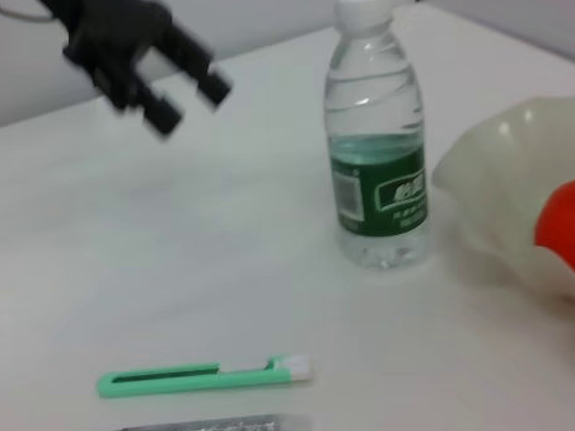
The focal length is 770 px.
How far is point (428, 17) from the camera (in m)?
0.894
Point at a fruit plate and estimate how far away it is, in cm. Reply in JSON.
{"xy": [506, 165], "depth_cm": 52.8}
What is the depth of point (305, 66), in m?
0.842
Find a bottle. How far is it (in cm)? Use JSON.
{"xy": [373, 104], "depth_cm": 45.1}
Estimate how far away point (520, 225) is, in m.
0.503
